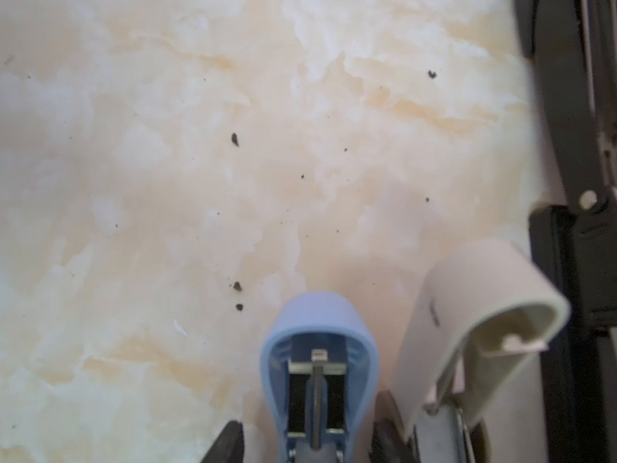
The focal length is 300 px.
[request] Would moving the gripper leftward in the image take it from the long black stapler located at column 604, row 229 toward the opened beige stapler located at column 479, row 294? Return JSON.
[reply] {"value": "yes"}
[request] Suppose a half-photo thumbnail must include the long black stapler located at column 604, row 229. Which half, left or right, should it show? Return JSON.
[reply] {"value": "right"}
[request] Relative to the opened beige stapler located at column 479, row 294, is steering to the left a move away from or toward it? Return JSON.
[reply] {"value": "away from"}
